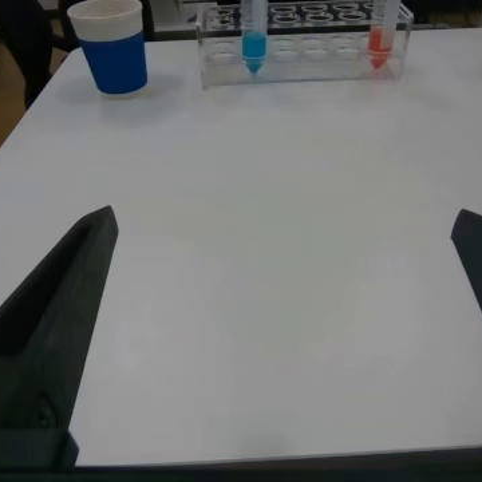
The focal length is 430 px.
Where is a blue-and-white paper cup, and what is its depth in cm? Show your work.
Pixel: (122, 48)
Endpoints: (82, 49), (143, 44)
Span in pixels = √((143 - 82)² + (49 - 44)²) = 61 px
Real span ≈ 6.6 cm
Distance = focal length · real span / span in pixels = 430 · 6.6 / 61 = 46.5 cm
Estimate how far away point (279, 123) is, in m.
0.447
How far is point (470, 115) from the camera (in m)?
0.448
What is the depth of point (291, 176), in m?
0.381
